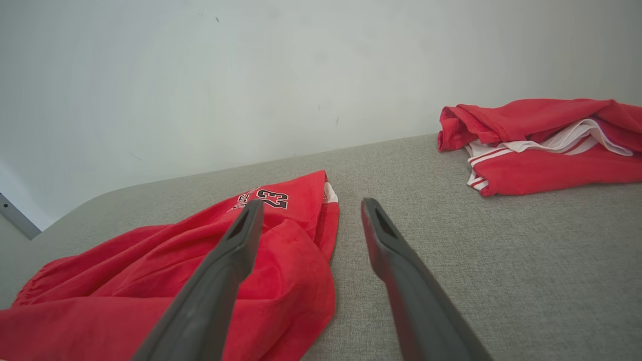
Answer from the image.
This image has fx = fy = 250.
how far away is the spot at pixel column 378, row 232 from the camera in this shot
Answer in millimeters.

89 millimetres

how far away is the spot at pixel column 480, row 321 from the camera in this shot
Answer in millimeters.

137 millimetres

how far away is the spot at pixel column 473, row 43 from the camera in this shot
Answer in millimeters.

403 millimetres

how far away is the spot at pixel column 396, row 276 from the camera in this shot
Answer in millimeters.

73 millimetres

how far away is the spot at pixel column 231, row 49 from the camera in this shot
Answer in millimeters.

468 millimetres

how far away is the spot at pixel column 332, row 126 from the camera in this shot
Answer in millimeters.

519 millimetres

what is distance of the spot at pixel column 116, row 300 to the camera
Answer in millimeters.

164 millimetres

